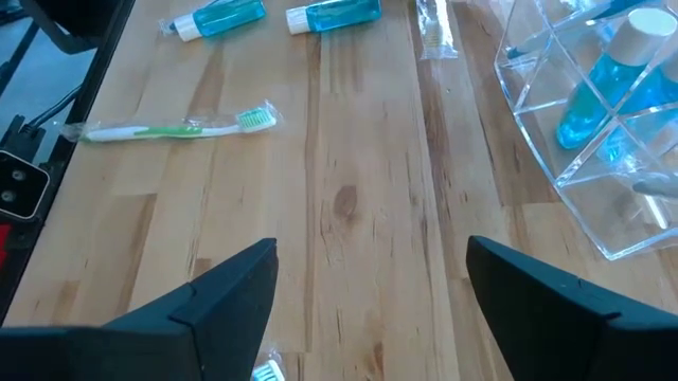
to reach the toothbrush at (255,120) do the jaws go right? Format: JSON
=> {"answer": false}
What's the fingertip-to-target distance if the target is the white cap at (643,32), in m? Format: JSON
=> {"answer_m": 0.188}
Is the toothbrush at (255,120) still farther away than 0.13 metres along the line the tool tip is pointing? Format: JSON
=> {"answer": true}
